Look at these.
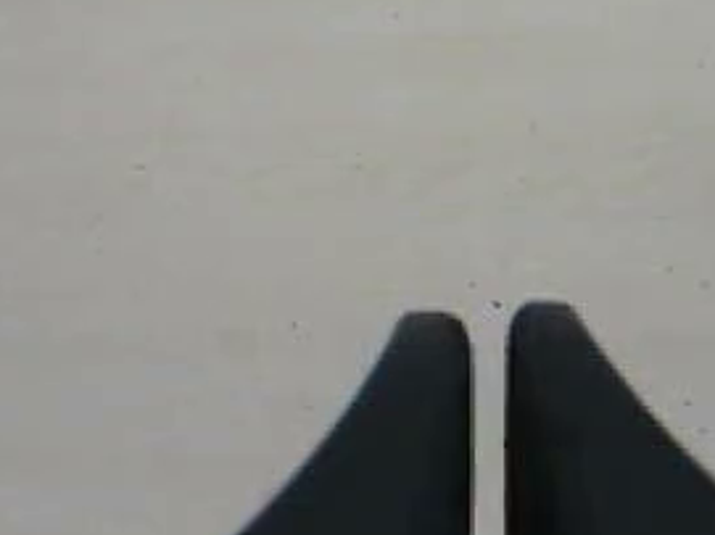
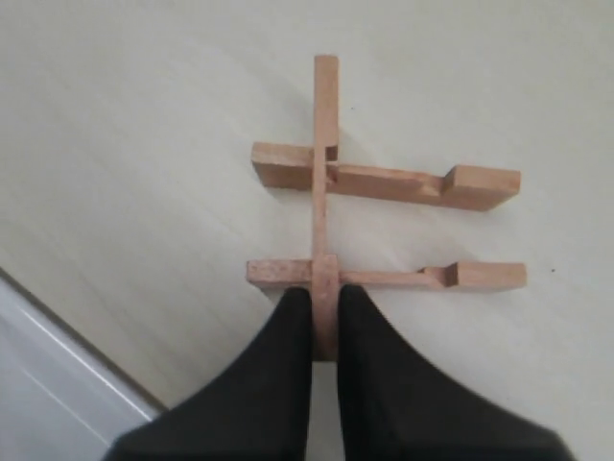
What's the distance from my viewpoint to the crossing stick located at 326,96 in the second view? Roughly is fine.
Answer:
12 centimetres
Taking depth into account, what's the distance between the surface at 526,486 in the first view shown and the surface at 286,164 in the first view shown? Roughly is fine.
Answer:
35 centimetres
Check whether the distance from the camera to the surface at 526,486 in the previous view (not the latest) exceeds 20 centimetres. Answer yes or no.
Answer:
no
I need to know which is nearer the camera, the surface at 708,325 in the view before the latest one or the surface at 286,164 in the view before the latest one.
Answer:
the surface at 708,325 in the view before the latest one
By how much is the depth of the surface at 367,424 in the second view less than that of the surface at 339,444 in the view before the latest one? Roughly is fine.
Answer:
3 centimetres
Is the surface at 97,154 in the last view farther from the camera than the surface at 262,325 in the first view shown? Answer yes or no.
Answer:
no
